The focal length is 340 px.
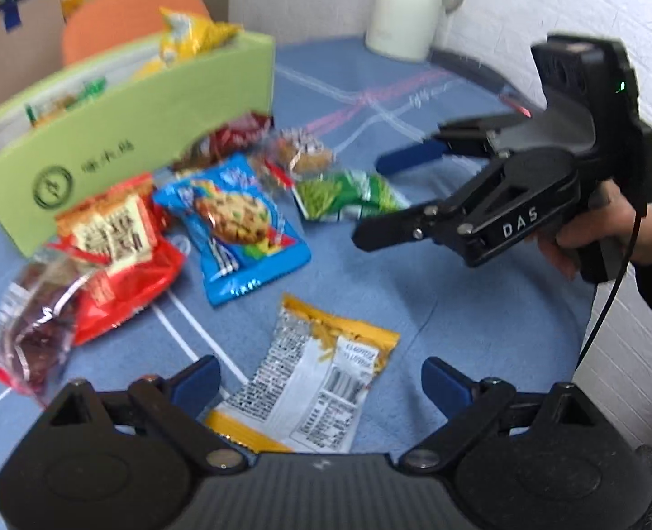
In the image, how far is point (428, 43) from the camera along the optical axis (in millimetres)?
549

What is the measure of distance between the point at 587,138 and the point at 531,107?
505 mm

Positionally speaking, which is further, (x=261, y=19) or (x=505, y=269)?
(x=261, y=19)

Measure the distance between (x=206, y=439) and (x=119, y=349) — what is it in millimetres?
140

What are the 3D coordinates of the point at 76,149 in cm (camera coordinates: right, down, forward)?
(-18.5, -8.9, 19.0)

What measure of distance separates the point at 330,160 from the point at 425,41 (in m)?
0.488

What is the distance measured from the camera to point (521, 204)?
0.438 ft

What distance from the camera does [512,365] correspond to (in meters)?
0.192

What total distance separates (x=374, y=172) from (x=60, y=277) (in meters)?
0.263

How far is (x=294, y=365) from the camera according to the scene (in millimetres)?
155

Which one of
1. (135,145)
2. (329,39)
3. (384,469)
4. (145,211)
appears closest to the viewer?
(384,469)

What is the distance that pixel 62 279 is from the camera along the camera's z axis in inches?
6.11

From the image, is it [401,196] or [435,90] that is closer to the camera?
[401,196]

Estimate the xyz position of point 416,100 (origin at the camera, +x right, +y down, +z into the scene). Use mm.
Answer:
(127, -233, 426)

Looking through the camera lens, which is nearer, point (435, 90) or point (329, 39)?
point (435, 90)

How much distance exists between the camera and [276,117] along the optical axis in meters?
0.345

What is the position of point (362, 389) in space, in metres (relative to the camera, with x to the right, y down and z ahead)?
(0.018, 0.061, 0.157)

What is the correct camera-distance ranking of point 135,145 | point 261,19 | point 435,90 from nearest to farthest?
point 135,145 < point 435,90 < point 261,19

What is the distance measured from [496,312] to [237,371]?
6.96 inches

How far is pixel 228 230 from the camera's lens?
0.639 feet

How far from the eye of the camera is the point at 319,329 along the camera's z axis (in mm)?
173

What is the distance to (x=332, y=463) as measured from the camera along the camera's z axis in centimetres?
5.7

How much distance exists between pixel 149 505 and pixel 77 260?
0.595ft
